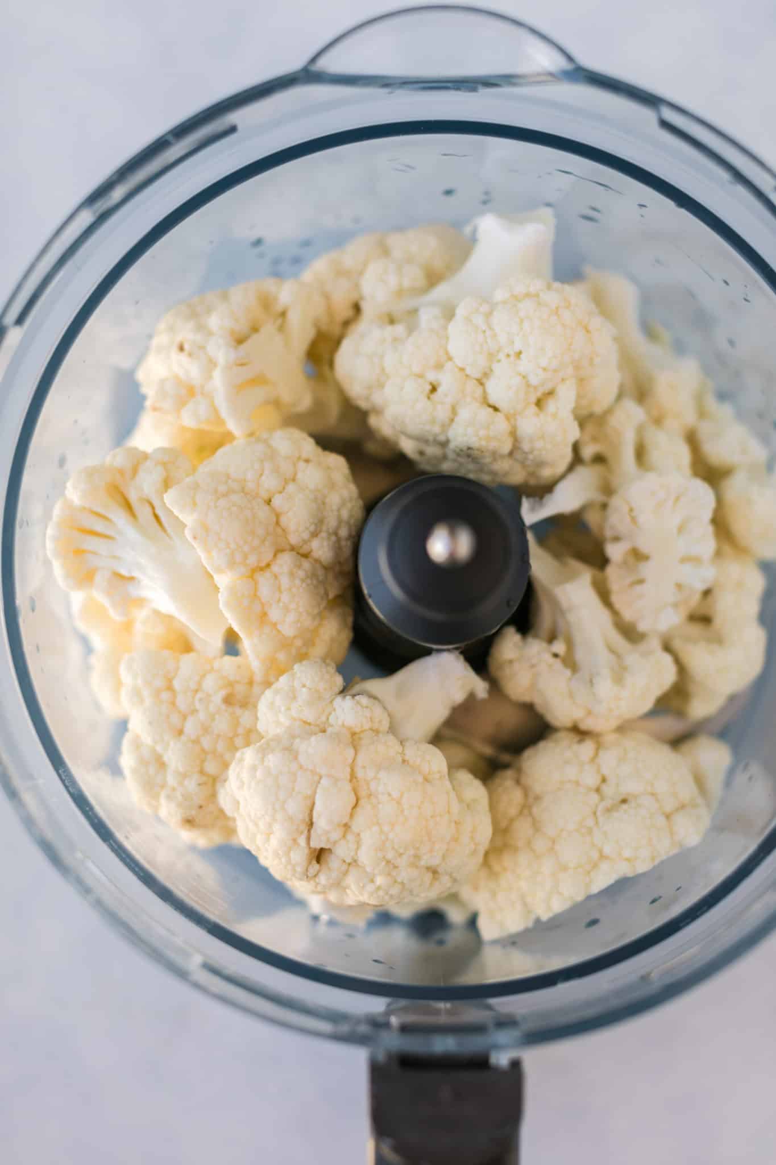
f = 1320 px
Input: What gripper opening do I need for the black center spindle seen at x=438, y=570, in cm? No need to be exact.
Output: 4 centimetres.
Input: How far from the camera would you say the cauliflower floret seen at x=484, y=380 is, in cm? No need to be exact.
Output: 32 centimetres.
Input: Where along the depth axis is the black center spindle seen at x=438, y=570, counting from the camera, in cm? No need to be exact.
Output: 29 centimetres.
